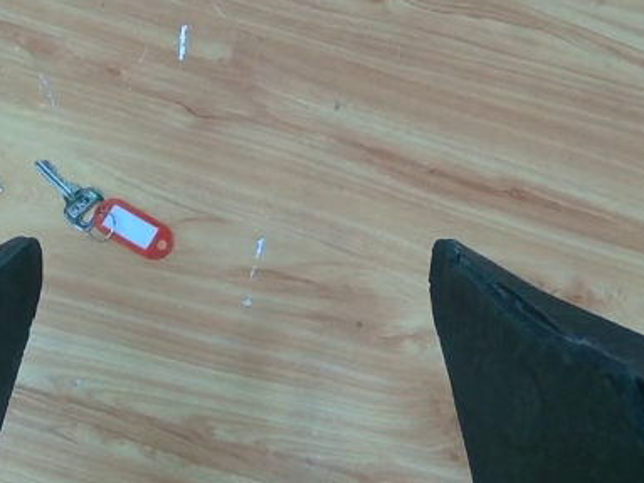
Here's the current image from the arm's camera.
If I wanted my jaws lined up with the key located at (81, 206), how far would I slide sideways? -> 98 mm left
